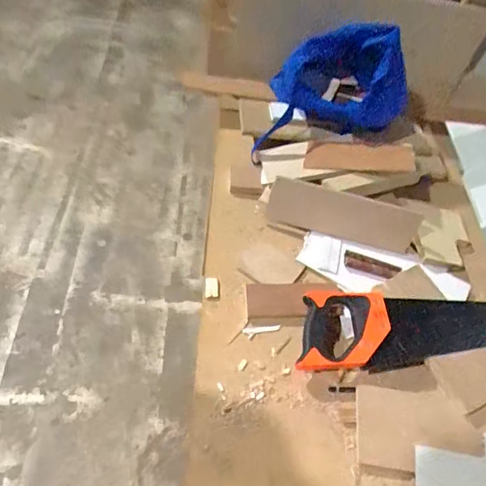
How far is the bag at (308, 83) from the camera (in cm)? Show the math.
Endpoints: (252, 145), (407, 102)
Actual span: about 29.5 cm
Span in pixels = sqrt((407 - 252)^2 + (145 - 102)^2) = 161 px
Focal length: about 450 px
Depth = focal length * actual span / span in pixels = 450 * 29.5 / 161 = 82.5 cm
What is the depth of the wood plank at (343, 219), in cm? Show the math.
Endpoints: (269, 197), (417, 234)
Actual span: about 26.2 cm
Span in pixels = sqrt((417 - 269)^2 + (234 - 197)^2) = 153 px
Depth = focal length * actual span / span in pixels = 450 * 26.2 / 153 = 77.1 cm
